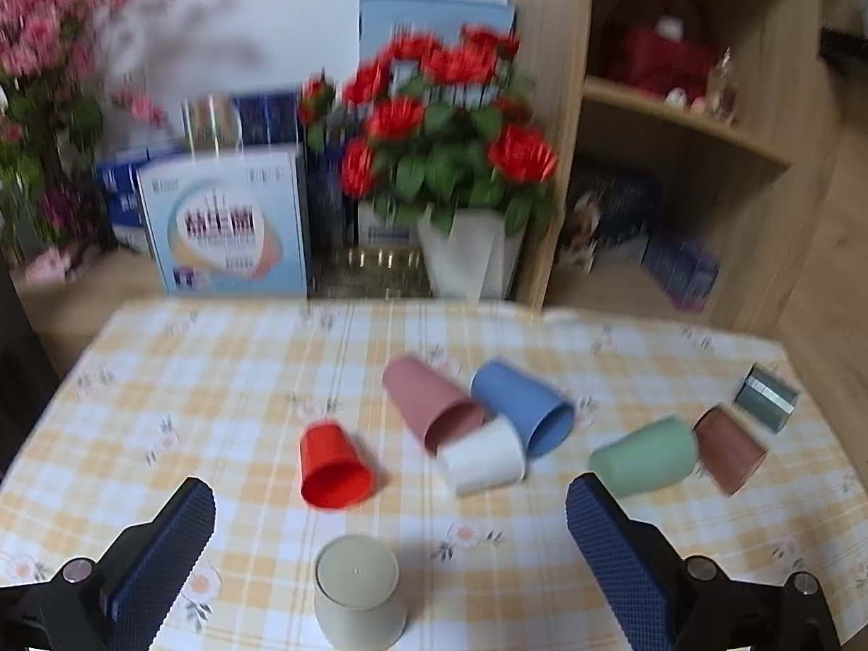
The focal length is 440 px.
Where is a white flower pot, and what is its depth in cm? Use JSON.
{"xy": [470, 264], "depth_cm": 59.3}
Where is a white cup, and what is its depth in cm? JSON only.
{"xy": [487, 459], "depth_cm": 37.2}
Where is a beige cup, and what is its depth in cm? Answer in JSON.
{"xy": [361, 609], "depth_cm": 22.1}
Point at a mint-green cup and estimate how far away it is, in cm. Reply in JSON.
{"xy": [656, 456], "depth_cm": 35.8}
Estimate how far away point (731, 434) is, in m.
0.370
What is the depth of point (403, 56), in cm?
42.5
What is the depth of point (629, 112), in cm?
69.9
